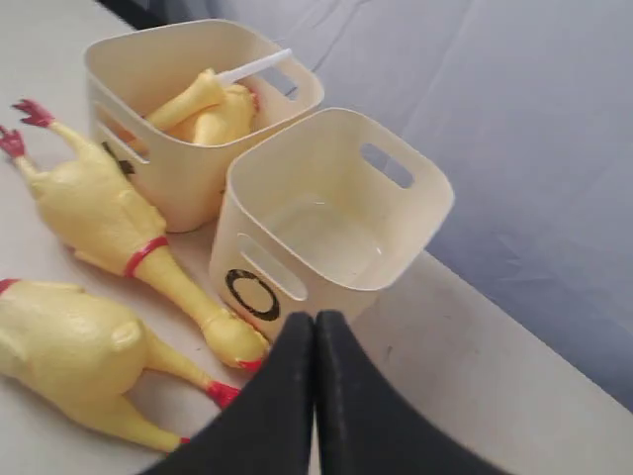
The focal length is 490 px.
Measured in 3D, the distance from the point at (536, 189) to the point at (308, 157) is 33cm.
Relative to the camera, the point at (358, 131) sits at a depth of 60cm.
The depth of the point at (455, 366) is 57cm.
